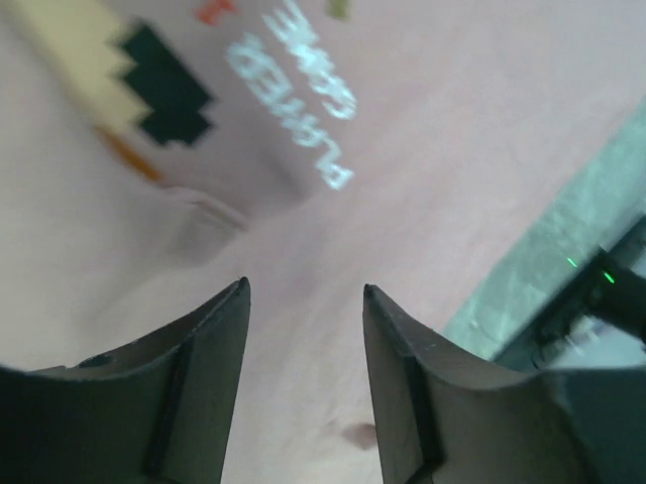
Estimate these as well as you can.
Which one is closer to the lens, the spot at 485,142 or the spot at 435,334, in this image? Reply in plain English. The spot at 435,334 is nearer.
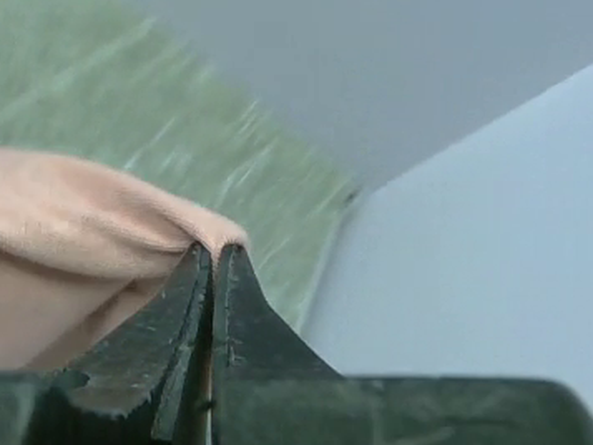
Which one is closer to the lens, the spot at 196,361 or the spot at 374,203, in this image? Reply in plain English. The spot at 196,361 is nearer.
